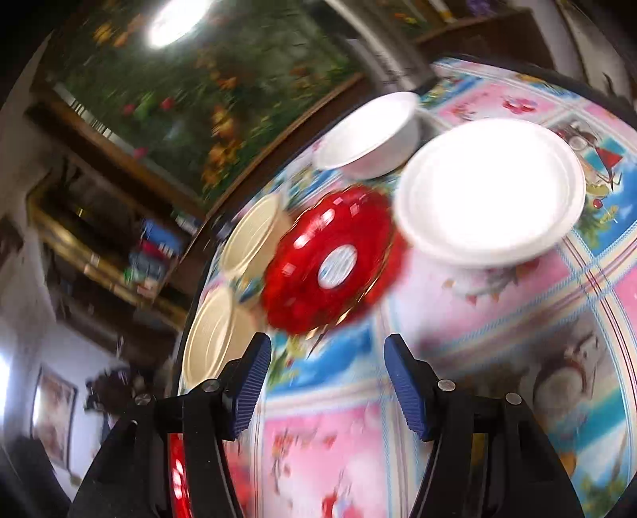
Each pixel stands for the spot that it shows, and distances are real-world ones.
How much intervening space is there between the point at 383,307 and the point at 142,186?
1868mm

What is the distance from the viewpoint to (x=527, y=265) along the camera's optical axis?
0.113 meters

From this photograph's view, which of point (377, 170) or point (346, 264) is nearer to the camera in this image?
point (346, 264)

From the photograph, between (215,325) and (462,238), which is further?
(215,325)

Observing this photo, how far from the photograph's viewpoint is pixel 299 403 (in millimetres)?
183

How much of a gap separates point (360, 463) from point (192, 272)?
5.523 ft

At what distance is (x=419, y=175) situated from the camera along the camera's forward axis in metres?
0.159

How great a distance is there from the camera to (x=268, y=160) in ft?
3.829

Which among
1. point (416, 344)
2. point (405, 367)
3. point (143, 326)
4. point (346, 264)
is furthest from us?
point (143, 326)

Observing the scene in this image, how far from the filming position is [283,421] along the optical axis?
0.603ft

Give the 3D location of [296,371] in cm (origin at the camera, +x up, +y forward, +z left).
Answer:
(-8.7, 20.6, 2.5)

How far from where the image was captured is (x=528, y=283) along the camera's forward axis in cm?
10.9

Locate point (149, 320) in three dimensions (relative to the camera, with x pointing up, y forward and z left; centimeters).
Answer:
(-75.7, 321.0, 287.2)

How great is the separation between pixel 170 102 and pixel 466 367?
1.541m

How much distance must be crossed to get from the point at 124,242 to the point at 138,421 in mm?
2490

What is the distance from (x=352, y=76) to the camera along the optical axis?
88.9 centimetres

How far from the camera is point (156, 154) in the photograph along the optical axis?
1.099 metres
